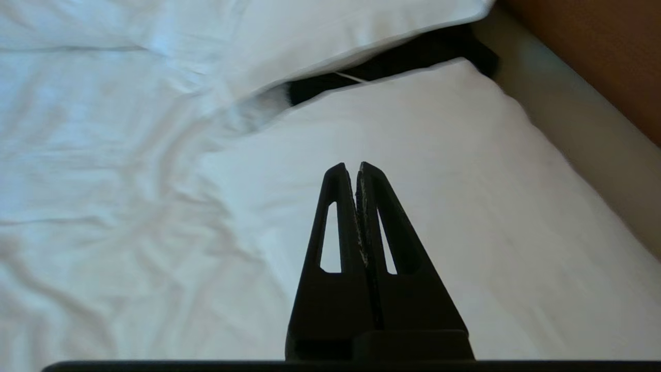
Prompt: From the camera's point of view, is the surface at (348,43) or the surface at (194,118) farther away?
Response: That would be the surface at (194,118).

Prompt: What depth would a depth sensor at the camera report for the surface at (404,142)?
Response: The camera is 12.9 inches from the surface at (404,142).

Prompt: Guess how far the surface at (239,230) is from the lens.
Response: Looks like 19.3 inches.

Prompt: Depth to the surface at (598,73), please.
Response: That's 18.9 inches.

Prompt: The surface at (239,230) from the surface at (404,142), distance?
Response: Straight line: 11.2 inches.

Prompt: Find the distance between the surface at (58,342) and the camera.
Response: The depth is 15.5 inches.

